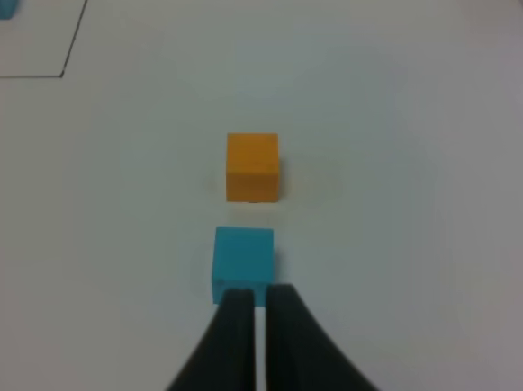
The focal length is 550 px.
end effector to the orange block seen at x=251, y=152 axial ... 0.300 m
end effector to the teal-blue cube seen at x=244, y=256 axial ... 0.222 m
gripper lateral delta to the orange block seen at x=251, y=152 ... right by 0.018 m
